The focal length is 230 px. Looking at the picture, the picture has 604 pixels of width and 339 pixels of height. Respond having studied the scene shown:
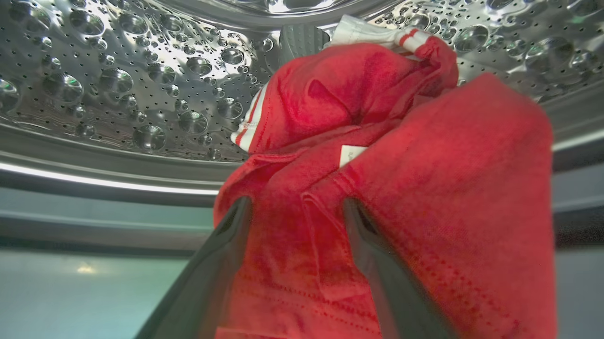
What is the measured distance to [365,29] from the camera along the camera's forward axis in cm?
16.3

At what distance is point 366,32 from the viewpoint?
16.2cm
